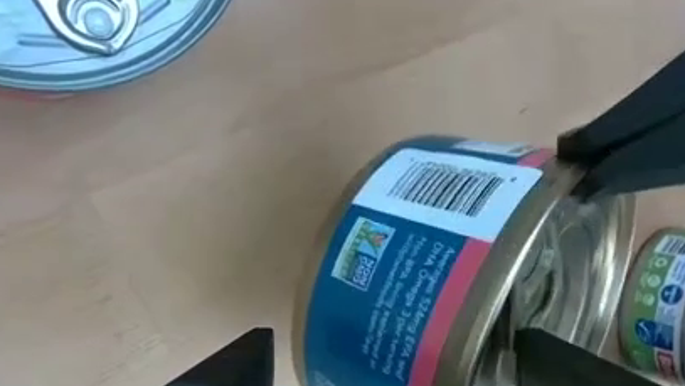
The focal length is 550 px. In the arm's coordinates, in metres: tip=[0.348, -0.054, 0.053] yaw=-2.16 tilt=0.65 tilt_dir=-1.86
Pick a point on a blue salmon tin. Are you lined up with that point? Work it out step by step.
Blue salmon tin: at (445, 317)
Where the gripper would land if lowered straight down: (383, 356)
Offset right in the picture ≈ -0.003 m
Offset up in the picture ≈ 0.013 m
Picture right, in the arm's axes = (cos(yaw), sin(yaw)) = (cos(-2.16), sin(-2.16)) = (-0.556, -0.831)
Picture up, in the arm's axes = (-sin(yaw), cos(yaw)) = (0.831, -0.556)
Move = offset right × picture right + offset up × picture up = -0.003 × (-0.556, -0.831) + 0.013 × (0.831, -0.556) = (0.012, -0.005) m
New position = tip + move = (0.348, -0.054) + (0.012, -0.005) = (0.360, -0.059) m
Length of the move = √(0.012² + (-0.005)²) = 0.013 m
Lined up (within 0.02 m)? 0.013 < 0.02, so yes
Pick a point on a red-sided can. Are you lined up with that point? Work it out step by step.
Red-sided can: at (42, 14)
Where the gripper would land if lowered straight down: (383, 356)
Offset right in the picture ≈ -0.051 m
Offset up in the picture ≈ 0.064 m
Picture right, in the arm's axes = (cos(yaw), sin(yaw)) = (cos(-2.16), sin(-2.16)) = (-0.556, -0.831)
Picture up, in the arm's axes = (-sin(yaw), cos(yaw)) = (0.831, -0.556)
Move = offset right × picture right + offset up × picture up = -0.051 × (-0.556, -0.831) + 0.064 × (0.831, -0.556) = (0.082, 0.007) m
New position = tip + move = (0.348, -0.054) + (0.082, 0.007) = (0.430, -0.047) m
Length of the move = √(0.082² + 0.007²) = 0.082 m
Lined up (within 0.02 m)? 0.082 ≥ 0.02, so no
